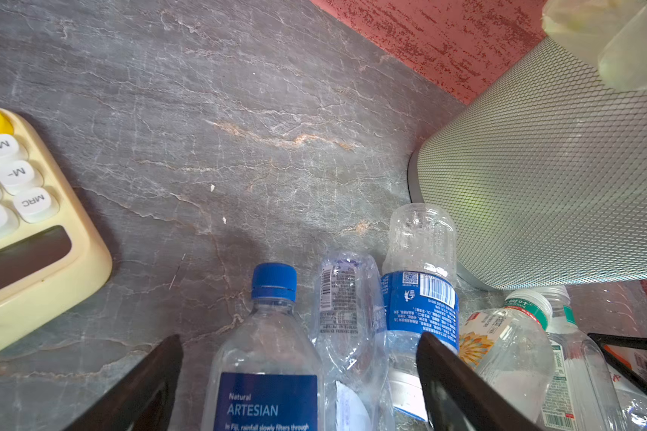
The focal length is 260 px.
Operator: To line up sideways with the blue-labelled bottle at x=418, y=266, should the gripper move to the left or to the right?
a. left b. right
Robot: b
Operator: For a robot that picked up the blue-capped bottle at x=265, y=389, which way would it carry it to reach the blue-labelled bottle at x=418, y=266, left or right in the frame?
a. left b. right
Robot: b
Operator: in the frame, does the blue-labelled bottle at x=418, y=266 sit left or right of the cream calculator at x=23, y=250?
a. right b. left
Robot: a
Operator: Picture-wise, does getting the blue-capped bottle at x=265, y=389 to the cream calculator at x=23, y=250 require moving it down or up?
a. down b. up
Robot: b
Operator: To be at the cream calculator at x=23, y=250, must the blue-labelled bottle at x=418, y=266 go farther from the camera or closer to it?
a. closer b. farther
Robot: a
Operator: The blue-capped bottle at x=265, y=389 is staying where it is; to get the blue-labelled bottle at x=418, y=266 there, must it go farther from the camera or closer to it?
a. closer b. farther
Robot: a
